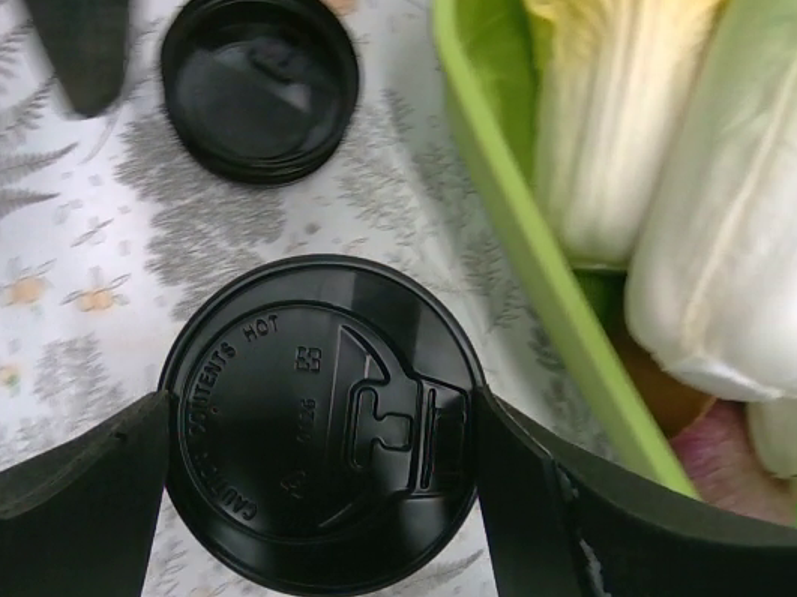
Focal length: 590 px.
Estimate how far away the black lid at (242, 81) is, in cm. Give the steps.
True size ≈ 9.0 cm
Edge pixels: (162, 81), (357, 81)
Size in the image = 357 - 162 = 195 px
Depth = focal length · true size / size in the image = 590 · 9.0 / 195 = 27.2 cm
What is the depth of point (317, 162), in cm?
27.6
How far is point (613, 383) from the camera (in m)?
0.217
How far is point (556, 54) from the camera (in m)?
0.252
